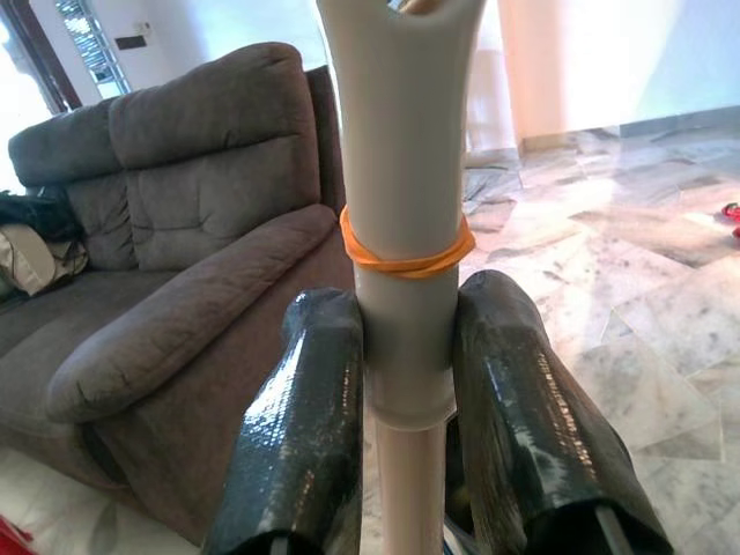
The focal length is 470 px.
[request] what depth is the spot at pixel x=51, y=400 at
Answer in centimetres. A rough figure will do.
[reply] about 78 cm
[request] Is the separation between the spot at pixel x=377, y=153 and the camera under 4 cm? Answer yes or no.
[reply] no
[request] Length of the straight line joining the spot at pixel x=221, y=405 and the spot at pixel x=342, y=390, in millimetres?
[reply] about 864 mm
